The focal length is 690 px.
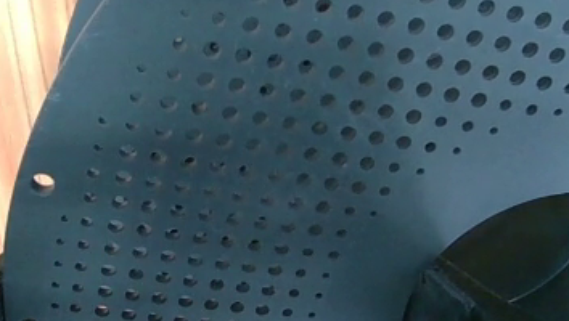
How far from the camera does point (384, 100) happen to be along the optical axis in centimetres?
10.3

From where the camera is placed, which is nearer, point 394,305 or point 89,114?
point 89,114

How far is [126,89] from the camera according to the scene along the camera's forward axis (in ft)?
0.313

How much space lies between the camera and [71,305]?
11.2 cm

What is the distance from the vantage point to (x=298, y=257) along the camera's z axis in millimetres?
115

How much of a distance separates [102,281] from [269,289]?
2.8 centimetres

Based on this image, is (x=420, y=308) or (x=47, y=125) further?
(x=420, y=308)

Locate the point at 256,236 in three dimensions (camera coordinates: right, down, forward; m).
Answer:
(-0.005, 0.012, 0.112)

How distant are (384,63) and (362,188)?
2.1cm

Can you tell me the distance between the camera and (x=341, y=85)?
0.101 meters

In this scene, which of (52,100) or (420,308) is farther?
(420,308)

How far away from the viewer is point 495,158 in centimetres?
11.2

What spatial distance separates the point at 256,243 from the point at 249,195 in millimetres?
10

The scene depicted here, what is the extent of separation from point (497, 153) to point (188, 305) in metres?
0.056

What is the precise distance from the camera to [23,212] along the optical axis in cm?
10.2

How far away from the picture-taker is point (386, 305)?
0.407 feet

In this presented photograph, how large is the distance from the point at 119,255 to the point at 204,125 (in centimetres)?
2.6

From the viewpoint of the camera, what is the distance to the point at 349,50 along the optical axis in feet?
0.324

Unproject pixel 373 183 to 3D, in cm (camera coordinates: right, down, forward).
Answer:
(1.4, 0.4, 11.1)

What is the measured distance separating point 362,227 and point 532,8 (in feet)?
0.138

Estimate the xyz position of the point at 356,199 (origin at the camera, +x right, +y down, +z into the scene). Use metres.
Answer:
(0.011, 0.006, 0.112)
